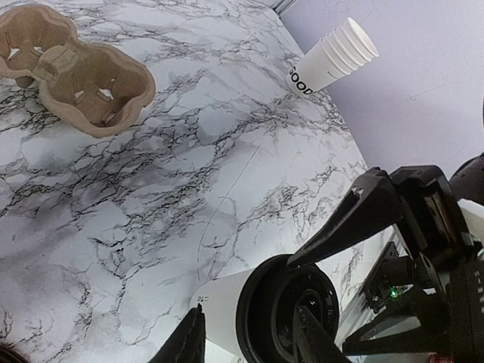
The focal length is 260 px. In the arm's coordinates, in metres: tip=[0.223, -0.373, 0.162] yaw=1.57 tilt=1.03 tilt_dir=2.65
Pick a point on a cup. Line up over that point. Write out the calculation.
Cup: at (346, 48)
Spot straight below the gripper: (146, 302)
Gap right in the image ≈ 0.216 m
Gap up in the image ≈ 0.370 m
Image right, in the arm's axes = (cos(yaw), sin(yaw)) = (cos(1.57), sin(1.57)) = (0.001, 1.000)
Image up, in the arm's axes = (-sin(yaw), cos(yaw)) = (-1.000, 0.001)
Move = gap right · image right + gap up · image up = 0.216 · (0.001, 1.000) + 0.370 · (-1.000, 0.001) = (-0.370, 0.216) m
New position = tip + move = (0.223, -0.373) + (-0.370, 0.216) = (-0.147, -0.157) m
Distance to move = √((-0.370)² + 0.216²) = 0.428 m
Lined up to begin with (within 0.02 m)? 0.428 ≥ 0.02, so no
